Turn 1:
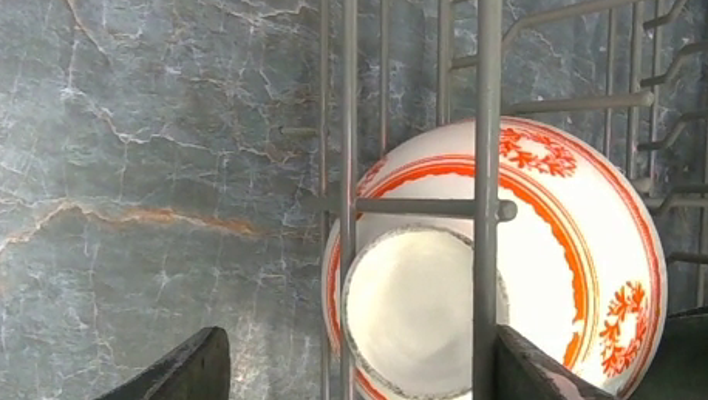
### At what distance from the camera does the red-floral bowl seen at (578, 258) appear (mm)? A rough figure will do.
177

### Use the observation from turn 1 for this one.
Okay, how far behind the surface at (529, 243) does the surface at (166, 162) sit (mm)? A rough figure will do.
91

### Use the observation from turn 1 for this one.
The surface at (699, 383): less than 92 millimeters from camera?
No.

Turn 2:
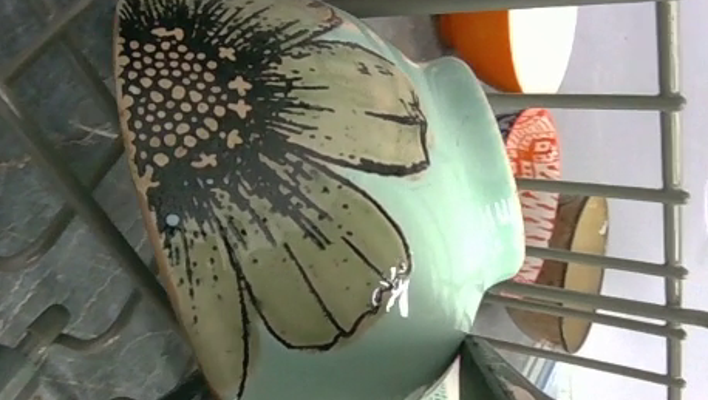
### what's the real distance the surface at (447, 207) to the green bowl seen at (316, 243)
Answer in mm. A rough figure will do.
26

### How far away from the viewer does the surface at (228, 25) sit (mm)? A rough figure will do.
116

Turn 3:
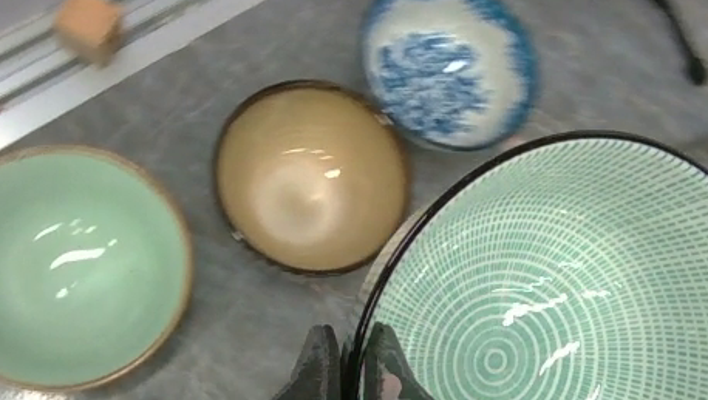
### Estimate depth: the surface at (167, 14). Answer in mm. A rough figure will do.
455

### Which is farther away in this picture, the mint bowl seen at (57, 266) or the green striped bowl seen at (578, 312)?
mint bowl

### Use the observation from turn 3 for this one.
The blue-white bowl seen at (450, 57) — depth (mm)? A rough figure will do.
465

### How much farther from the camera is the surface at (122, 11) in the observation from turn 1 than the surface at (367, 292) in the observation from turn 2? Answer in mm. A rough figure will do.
154

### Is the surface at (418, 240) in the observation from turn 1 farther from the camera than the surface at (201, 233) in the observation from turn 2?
Yes.

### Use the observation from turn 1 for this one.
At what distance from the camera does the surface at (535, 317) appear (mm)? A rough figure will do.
171

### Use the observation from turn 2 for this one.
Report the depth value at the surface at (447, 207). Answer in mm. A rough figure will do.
117

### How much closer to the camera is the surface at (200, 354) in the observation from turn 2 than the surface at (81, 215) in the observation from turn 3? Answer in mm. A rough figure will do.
252

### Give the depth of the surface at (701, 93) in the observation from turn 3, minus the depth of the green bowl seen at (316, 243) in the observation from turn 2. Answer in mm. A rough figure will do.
443

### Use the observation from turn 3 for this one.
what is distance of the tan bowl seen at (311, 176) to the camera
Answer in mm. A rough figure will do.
418

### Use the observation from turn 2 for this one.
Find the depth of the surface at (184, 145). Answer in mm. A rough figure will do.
103

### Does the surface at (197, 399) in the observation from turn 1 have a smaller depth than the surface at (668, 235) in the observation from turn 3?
Yes.

